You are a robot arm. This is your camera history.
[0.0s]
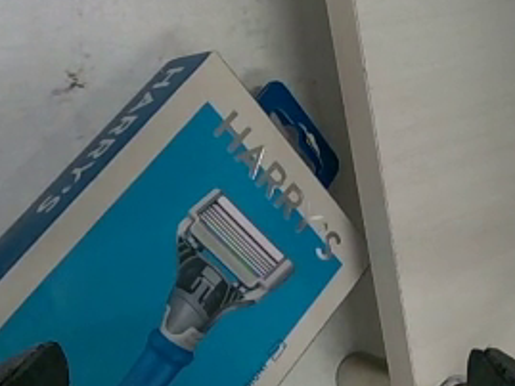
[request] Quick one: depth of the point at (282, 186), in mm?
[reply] 291 mm
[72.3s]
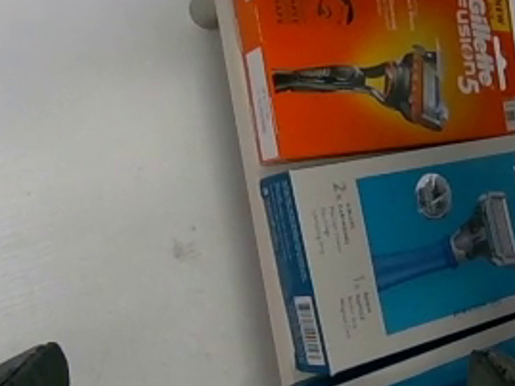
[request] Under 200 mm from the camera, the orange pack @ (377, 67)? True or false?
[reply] false
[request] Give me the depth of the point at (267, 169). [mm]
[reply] 426 mm
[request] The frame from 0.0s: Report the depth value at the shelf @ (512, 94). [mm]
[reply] 312 mm
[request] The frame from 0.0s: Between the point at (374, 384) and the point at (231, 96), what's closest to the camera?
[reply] the point at (231, 96)
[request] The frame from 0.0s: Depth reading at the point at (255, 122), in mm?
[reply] 284 mm
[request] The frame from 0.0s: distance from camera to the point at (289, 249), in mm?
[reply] 295 mm
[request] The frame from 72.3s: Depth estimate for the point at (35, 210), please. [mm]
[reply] 435 mm
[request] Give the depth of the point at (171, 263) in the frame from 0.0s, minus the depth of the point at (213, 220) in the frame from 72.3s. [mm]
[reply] -217 mm
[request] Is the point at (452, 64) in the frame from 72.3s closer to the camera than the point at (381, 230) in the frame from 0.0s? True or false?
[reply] false
